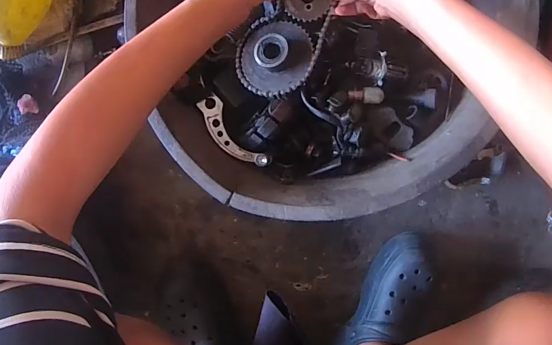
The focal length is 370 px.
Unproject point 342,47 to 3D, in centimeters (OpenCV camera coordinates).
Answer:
(7.5, -14.0, 39.7)

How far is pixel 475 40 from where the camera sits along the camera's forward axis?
0.197m

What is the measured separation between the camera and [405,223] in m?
0.541

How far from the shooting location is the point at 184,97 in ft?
1.313

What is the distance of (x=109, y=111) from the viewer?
8.07 inches

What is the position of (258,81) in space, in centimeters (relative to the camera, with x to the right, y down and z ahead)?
(-1.8, -9.6, 38.1)

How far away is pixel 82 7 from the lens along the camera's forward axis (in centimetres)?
47.8

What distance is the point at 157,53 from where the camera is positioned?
22.7 cm

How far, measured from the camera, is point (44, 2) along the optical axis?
0.409 m

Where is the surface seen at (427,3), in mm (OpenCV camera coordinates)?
(104, -112, 217)

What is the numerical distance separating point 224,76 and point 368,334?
384 millimetres

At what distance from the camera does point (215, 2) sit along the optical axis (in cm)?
25.1

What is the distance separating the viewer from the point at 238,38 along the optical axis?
38.5 centimetres

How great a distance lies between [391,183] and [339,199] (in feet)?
0.179
